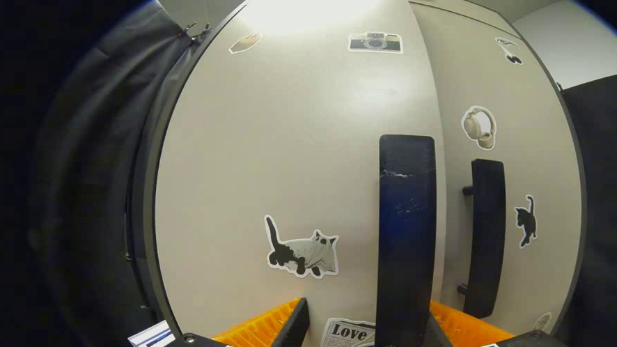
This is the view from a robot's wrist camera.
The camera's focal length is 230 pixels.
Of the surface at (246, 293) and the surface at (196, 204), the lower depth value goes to the surface at (246, 293).
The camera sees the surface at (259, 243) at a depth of 14 cm.
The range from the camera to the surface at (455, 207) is 13 cm.
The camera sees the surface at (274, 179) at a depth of 15 cm.
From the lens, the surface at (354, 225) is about 13 cm away.
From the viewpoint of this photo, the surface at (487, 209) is 11 cm away.
